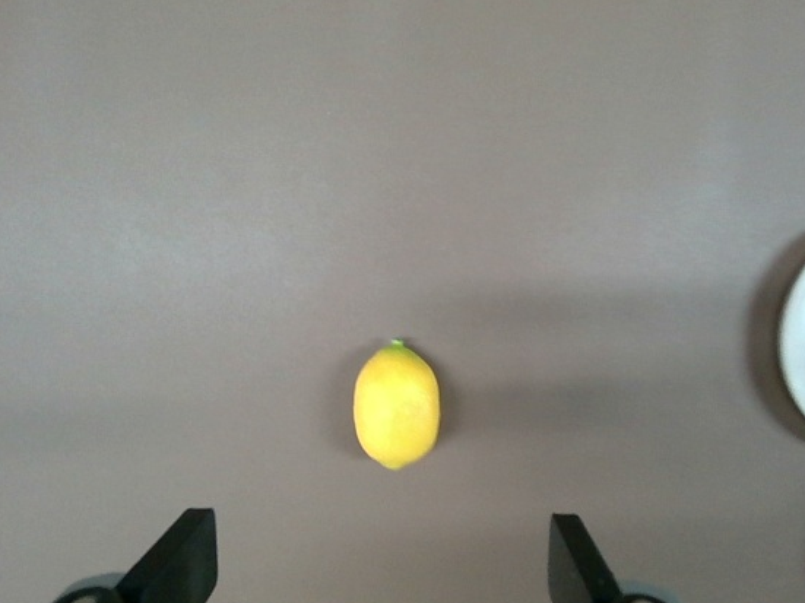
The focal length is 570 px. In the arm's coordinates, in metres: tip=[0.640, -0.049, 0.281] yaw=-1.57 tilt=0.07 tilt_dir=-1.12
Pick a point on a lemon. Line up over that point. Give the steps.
Lemon: pixel (396, 397)
Going straight down, the gripper lands at: (383, 399)
Gap right in the picture ≈ 0.009 m
Gap up in the picture ≈ 0.000 m
Picture right, in the arm's axes = (cos(yaw), sin(yaw)) = (cos(-1.57), sin(-1.57)) = (0.001, -1.000)
Picture up, in the arm's axes = (-sin(yaw), cos(yaw)) = (1.000, 0.001)
Move = gap right × picture right + gap up × picture up = 0.009 × (0.001, -1.000) + 0.000 × (1.000, 0.001) = (0.000, -0.009) m
Target = tip + move = (0.640, -0.049) + (0.000, -0.009) = (0.640, -0.058) m
Distance to move = √(0.000² + (-0.009)²) = 0.009 m
Lined up before the move (within 0.02 m)? 0.009 < 0.02, so yes
